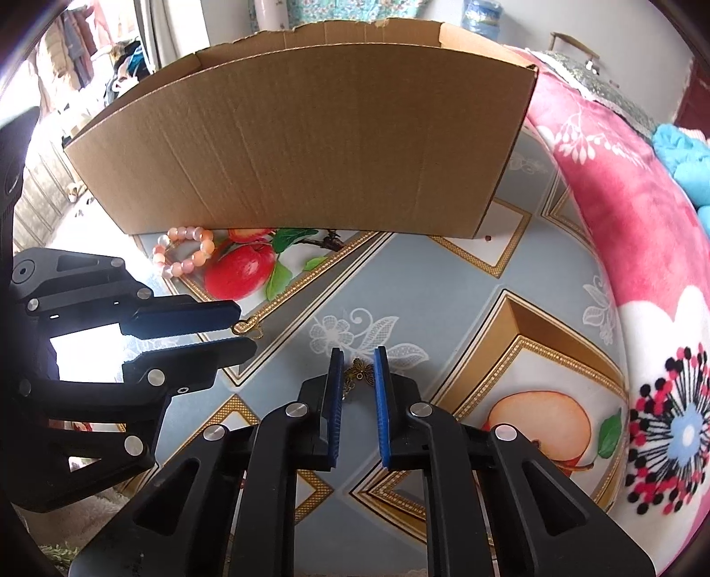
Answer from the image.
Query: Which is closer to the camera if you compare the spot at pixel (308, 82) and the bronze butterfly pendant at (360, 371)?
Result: The spot at pixel (308, 82).
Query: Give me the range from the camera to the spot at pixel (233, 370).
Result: ~12.4 cm.
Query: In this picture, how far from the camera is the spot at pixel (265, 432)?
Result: ~6.6 cm.
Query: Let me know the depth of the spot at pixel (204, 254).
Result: ~15.5 cm.
